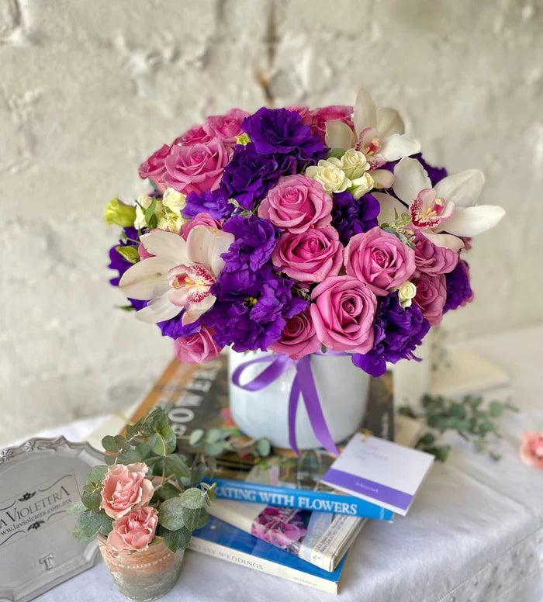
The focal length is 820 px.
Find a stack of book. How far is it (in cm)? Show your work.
Pixel: (274, 486)
Edge pixels: (155, 383), (348, 548)
Size in the image = √((348 − 155)² + (548 − 383)²) = 254 px
Actual size ≈ 24.6 cm
Distance = focal length × actual size ÷ size in the image = 820 × 24.6 ÷ 254 = 79.4 cm
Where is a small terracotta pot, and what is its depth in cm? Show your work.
Pixel: (143, 570)
Edge pixels: (105, 563), (178, 576)
Size in the image = √((178 − 105)² + (576 − 563)²) = 74 px
Actual size ≈ 6.4 cm
Distance = focal length × actual size ÷ size in the image = 820 × 6.4 ÷ 74 = 70.9 cm
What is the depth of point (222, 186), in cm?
70.0
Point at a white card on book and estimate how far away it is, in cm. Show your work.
Pixel: (379, 472)
Edge pixels: (330, 466), (423, 478)
Size in the image = √((423 − 330)² + (478 − 466)²) = 94 px
Actual size ≈ 9.2 cm
Distance = focal length × actual size ÷ size in the image = 820 × 9.2 ÷ 94 = 80.3 cm
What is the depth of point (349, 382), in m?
0.824
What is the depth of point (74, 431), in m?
0.973
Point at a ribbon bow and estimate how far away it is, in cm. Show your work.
Pixel: (297, 388)
Edge pixels: (263, 358), (338, 453)
Size in the image = √((338 − 263)² + (453 − 358)²) = 121 px
Actual size ≈ 11.9 cm
Distance = focal length × actual size ÷ size in the image = 820 × 11.9 ÷ 121 = 80.6 cm
